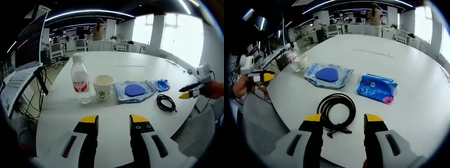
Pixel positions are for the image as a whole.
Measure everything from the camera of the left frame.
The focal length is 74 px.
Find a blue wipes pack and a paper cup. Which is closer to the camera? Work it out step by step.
Blue wipes pack: at (160, 84), depth ≈ 39.0 cm
Paper cup: at (103, 87), depth ≈ 23.3 cm
Depths: 23.3 < 39.0
Closer to the camera: paper cup
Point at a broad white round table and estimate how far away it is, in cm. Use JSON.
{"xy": [115, 115], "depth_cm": 23.2}
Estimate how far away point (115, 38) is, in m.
3.110
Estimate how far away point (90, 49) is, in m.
1.058
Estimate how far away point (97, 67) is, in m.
0.519
